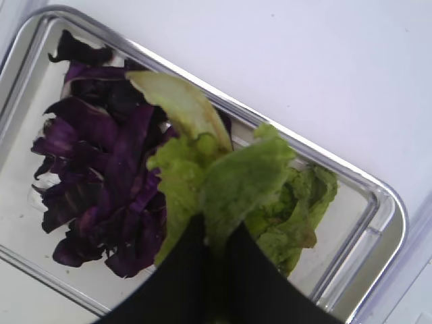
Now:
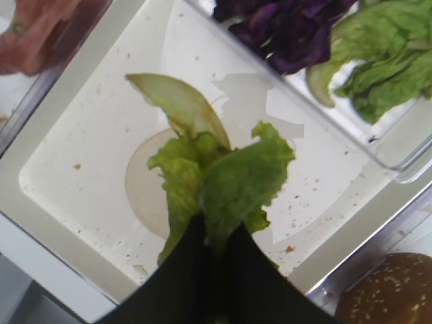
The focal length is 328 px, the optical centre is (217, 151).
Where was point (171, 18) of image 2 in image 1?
[10, 226]
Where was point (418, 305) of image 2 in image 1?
out of view
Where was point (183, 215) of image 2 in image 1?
moved
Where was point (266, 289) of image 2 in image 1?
on the gripper
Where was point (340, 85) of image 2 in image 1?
hidden
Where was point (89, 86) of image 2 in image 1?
out of view
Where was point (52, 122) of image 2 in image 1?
out of view
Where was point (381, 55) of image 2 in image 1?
hidden
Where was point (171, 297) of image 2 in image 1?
on the gripper
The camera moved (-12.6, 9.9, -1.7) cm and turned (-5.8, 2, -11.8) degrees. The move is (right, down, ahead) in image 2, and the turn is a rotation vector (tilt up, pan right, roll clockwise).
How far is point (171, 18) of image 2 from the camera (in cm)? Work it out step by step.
In image 1: (10, 226)
Lens distortion: small
Without the rotation = (10, 226) rotated by (5.8, -2, 11.8) degrees = (-12, 148)
Disparity in x = -12 - 171 = -183 px
Pixels from centre = -12 - 217 = -229 px
Depth = (focal length × move right - pixels from centre × move ahead) / disparity = (328 × (-12.6) - (-229) × (-1.7)) / (-183) = (-4132.8 - 389.3) / (-183) = -4522.1 / (-183) = 24.7 cm
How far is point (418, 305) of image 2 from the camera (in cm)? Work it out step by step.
In image 1: out of view, so can't triangulate
Estimated depth ≈ 20.3 cm
